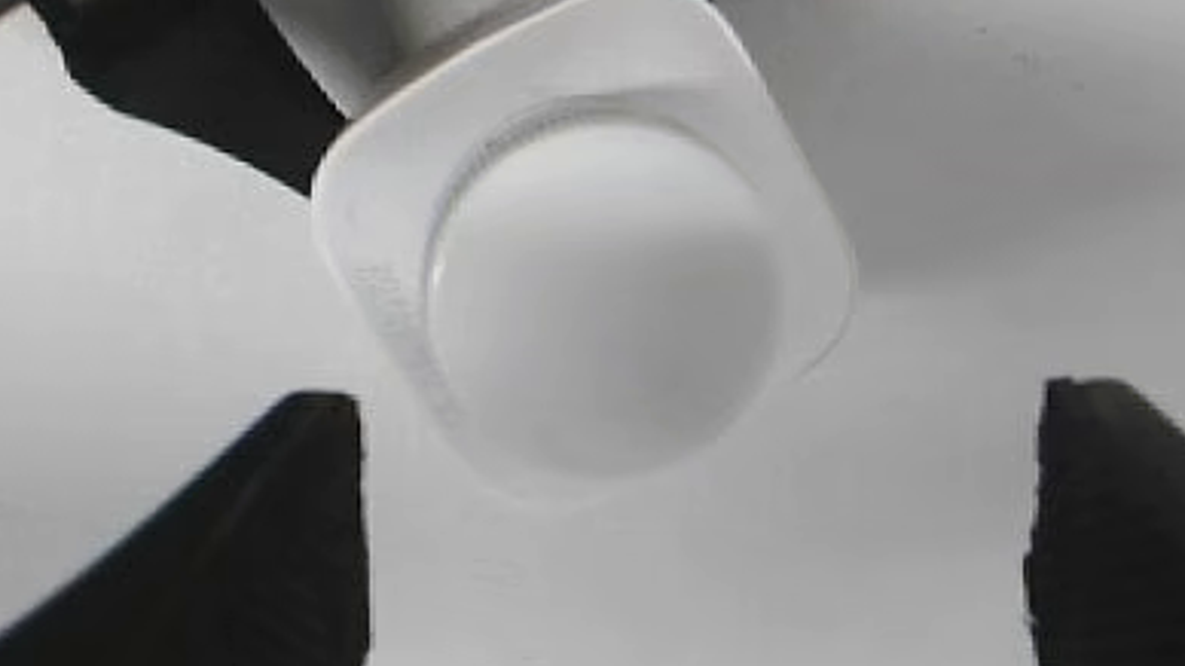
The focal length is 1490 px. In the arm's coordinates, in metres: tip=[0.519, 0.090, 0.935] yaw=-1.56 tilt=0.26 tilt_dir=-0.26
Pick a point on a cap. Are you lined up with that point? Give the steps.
Cap: pixel (603, 282)
Spot straight below the gripper: (676, 360)
Gap right in the picture: about -0.008 m
Gap up in the picture: about 0.009 m
Picture right, in the arm's axes = (cos(yaw), sin(yaw)) = (cos(-1.56), sin(-1.56)) = (0.011, -1.000)
Picture up, in the arm's axes = (-sin(yaw), cos(yaw)) = (1.000, 0.011)
Move = gap right * picture right + gap up * picture up = -0.008 * (0.011, -1.000) + 0.009 * (1.000, 0.011) = (0.009, 0.008) m
Target = tip + move = (0.519, 0.090) + (0.009, 0.008) = (0.528, 0.098) m
Distance to move = sqrt(0.009^2 + 0.008^2) = 0.012 m
Lined up (within 0.02 m)? 0.012 < 0.02, so yes
